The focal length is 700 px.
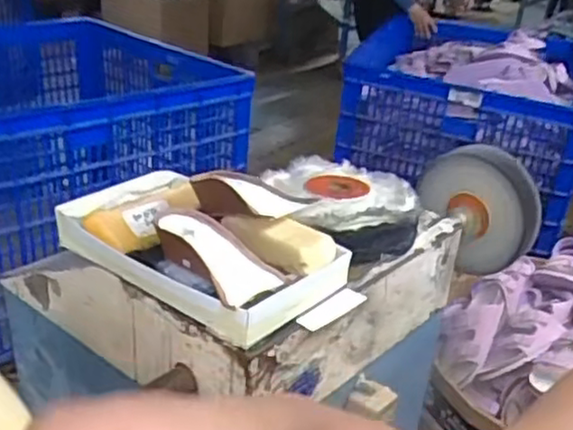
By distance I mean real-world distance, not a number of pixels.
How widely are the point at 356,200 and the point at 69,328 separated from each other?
429 millimetres

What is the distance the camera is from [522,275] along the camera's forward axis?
58.88 inches

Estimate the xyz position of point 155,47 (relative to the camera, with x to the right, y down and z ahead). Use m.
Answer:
(-0.462, -0.591, 2.594)

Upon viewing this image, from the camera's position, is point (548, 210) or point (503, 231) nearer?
point (503, 231)

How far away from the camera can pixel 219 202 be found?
854 millimetres

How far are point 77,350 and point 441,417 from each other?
0.734 m

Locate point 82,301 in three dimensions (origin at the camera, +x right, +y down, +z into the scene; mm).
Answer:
(-263, 113, 917)

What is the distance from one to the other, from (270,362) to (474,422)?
2.187ft

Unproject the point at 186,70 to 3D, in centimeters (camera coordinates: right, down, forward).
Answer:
(-36.0, -51.9, 263.3)

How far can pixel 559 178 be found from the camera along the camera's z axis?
97.00 inches

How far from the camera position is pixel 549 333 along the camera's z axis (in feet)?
4.440

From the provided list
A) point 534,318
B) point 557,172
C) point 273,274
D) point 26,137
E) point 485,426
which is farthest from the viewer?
point 557,172

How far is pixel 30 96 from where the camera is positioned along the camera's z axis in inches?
101.51

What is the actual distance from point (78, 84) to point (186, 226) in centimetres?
218.5

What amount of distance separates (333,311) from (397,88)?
1983mm

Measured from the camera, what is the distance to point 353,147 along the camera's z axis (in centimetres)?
278.0

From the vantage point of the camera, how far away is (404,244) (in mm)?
926

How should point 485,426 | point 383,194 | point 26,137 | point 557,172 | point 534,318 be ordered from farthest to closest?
point 557,172 → point 26,137 → point 534,318 → point 485,426 → point 383,194

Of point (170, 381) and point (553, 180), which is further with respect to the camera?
point (553, 180)

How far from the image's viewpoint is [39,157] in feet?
5.916

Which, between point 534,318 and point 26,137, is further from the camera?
point 26,137

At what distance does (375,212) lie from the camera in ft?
2.939

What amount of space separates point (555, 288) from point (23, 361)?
1074 mm
